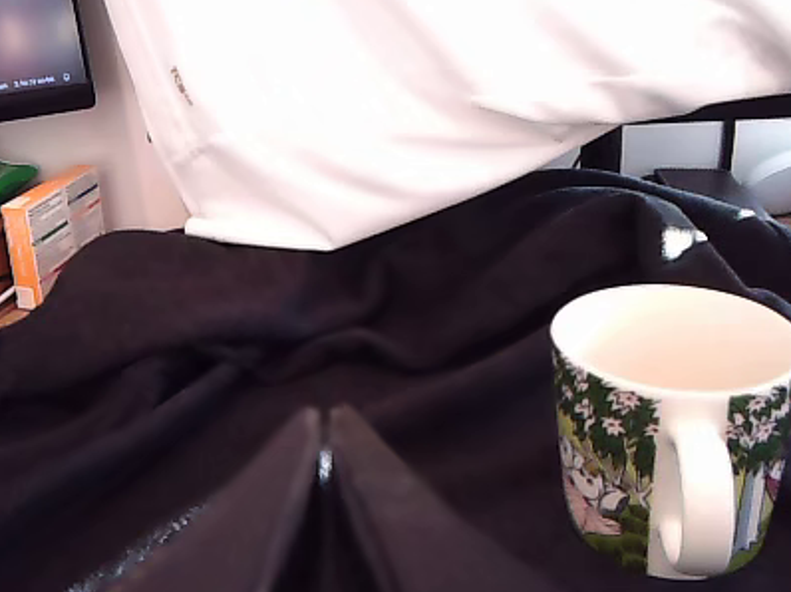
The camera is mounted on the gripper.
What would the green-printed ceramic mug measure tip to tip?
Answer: 10.5 centimetres
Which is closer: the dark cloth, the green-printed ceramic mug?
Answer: The green-printed ceramic mug
